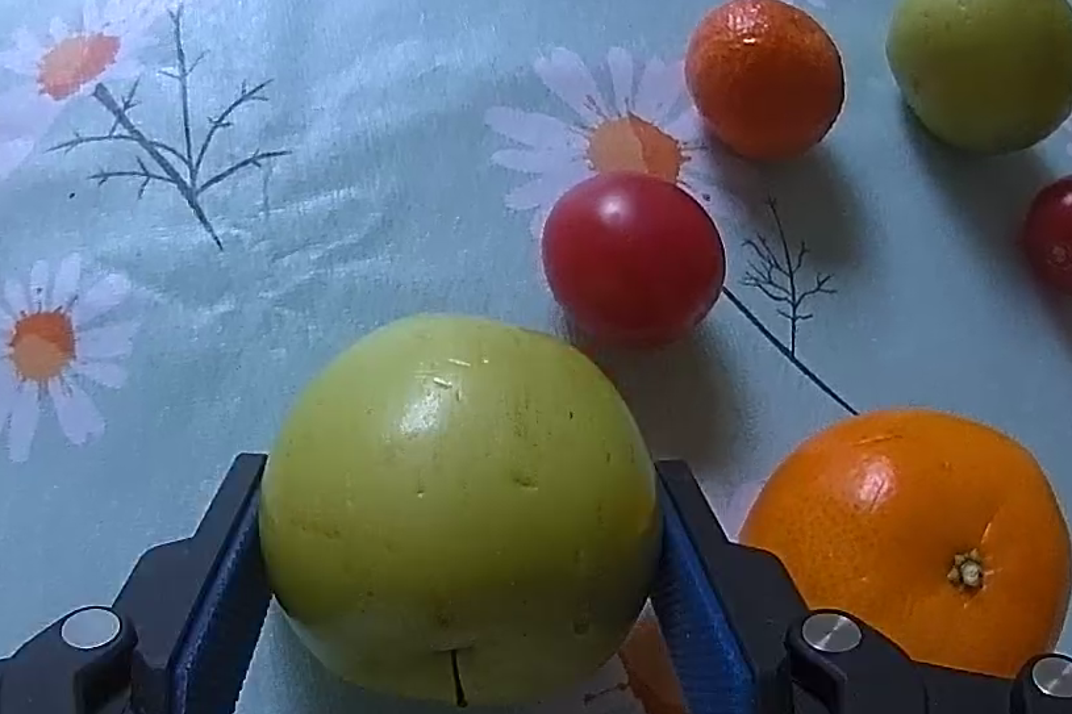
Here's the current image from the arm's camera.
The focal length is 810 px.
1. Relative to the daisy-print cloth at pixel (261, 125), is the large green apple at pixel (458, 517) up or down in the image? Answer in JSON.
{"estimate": "down"}
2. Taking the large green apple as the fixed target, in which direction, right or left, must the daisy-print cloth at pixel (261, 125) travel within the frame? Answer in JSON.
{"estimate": "right"}
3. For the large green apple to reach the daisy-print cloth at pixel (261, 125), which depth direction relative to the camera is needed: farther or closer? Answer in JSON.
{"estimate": "farther"}
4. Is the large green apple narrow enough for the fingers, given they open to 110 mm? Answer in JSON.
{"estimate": true}
